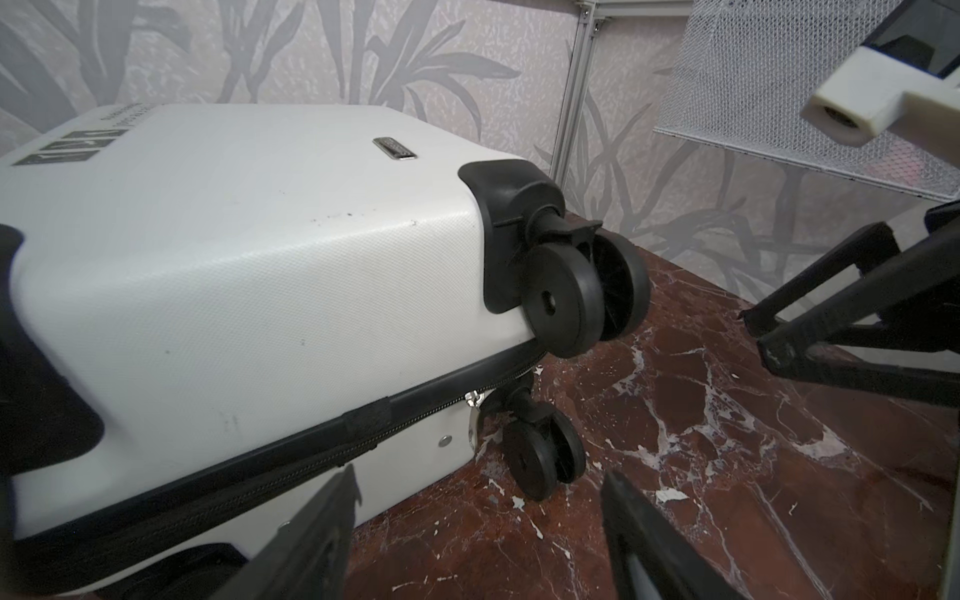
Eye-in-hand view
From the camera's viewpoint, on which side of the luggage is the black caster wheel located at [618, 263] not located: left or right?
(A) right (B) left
(B) left
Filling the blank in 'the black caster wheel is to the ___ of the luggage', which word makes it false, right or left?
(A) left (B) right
(A) left
